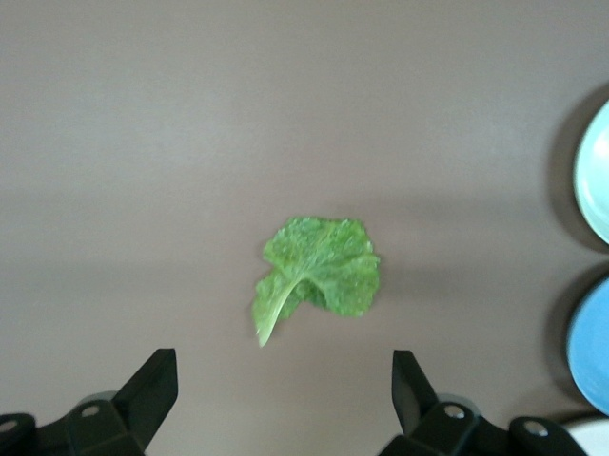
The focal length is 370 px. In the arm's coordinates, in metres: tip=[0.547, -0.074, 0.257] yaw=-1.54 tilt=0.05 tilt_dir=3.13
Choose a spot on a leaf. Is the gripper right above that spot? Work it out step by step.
Leaf: at (324, 260)
Spot straight below the gripper: (298, 257)
Gap right in the image: about 0.029 m
Gap up in the image: about -0.003 m
Image right, in the arm's axes = (cos(yaw), sin(yaw)) = (cos(-1.54), sin(-1.54)) = (0.031, -1.000)
Image up, in the arm's axes = (-sin(yaw), cos(yaw)) = (1.000, 0.031)
Move = gap right * image right + gap up * image up = 0.029 * (0.031, -1.000) + (-0.003) * (1.000, 0.031) = (-0.002, -0.029) m
New position = tip + move = (0.547, -0.074) + (-0.002, -0.029) = (0.545, -0.103) m
Distance to move = sqrt((-0.002)^2 + (-0.029)^2) = 0.029 m
Lined up (within 0.02 m)? 0.029 >= 0.02, so no
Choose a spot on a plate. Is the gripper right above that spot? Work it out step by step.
Plate: at (591, 173)
Spot straight below the gripper: (298, 257)
Gap right in the image: about 0.317 m
Gap up in the image: about 0.088 m
Image right, in the arm's axes = (cos(yaw), sin(yaw)) = (cos(-1.54), sin(-1.54)) = (0.031, -1.000)
Image up, in the arm's axes = (-sin(yaw), cos(yaw)) = (1.000, 0.031)
Move = gap right * image right + gap up * image up = 0.317 * (0.031, -1.000) + 0.088 * (1.000, 0.031) = (0.098, -0.314) m
New position = tip + move = (0.547, -0.074) + (0.098, -0.314) = (0.645, -0.388) m
Distance to move = sqrt(0.098^2 + (-0.314)^2) = 0.329 m
Lined up (within 0.02 m)? 0.329 >= 0.02, so no
